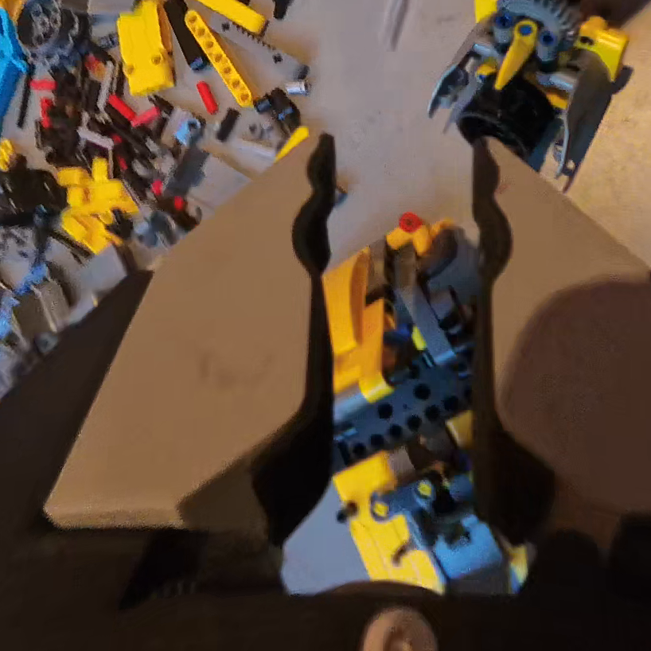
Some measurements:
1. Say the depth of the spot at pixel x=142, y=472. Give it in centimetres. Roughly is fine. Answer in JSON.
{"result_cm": 7}
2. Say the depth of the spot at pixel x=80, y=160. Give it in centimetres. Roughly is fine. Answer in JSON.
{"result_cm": 33}
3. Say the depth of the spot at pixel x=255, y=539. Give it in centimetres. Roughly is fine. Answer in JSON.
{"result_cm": 7}
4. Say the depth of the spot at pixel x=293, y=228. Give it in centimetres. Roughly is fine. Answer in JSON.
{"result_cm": 10}
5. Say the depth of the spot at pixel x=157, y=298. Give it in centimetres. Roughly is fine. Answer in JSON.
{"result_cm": 9}
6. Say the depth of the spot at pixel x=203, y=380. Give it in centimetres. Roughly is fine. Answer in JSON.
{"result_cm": 8}
